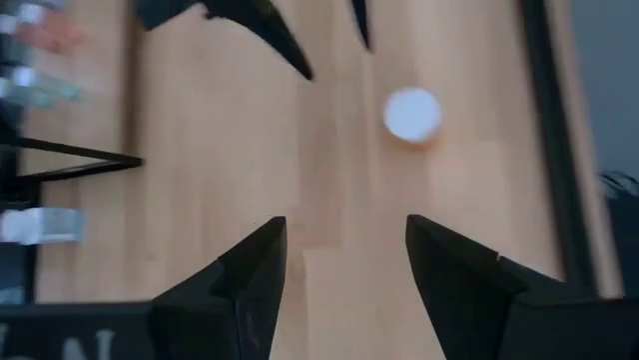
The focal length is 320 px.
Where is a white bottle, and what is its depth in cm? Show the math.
Position in the image: (38, 225)
Opposite edges: (40, 208), (43, 243)
Size in pixels = √((43 - 40)² + (243 - 208)²) = 35 px
Physical size ≈ 4.9 cm
Distance from the camera = focal length × physical size / size in pixels = 320 × 4.9 / 35 = 44.8 cm
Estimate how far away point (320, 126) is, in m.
0.374
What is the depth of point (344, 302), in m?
0.339
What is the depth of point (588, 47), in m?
0.722
